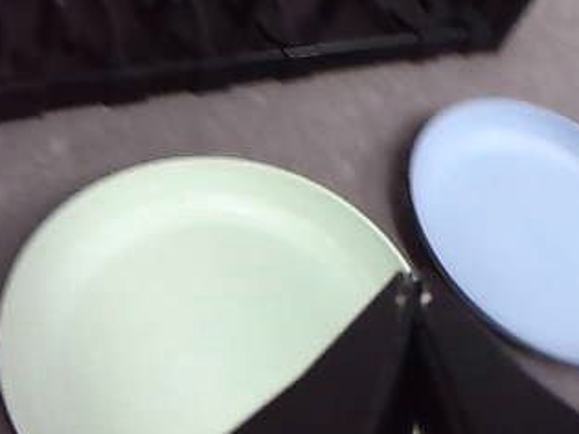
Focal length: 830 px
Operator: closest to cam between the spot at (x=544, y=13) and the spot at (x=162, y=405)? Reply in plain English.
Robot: Comparing the spot at (x=544, y=13) with the spot at (x=162, y=405), the nearer to the camera is the spot at (x=162, y=405).
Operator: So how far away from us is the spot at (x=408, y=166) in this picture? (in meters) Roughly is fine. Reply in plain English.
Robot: The spot at (x=408, y=166) appears at a camera distance of 0.50 m.
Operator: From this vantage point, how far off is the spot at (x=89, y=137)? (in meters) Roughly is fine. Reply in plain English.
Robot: The spot at (x=89, y=137) is at a depth of 0.46 m.
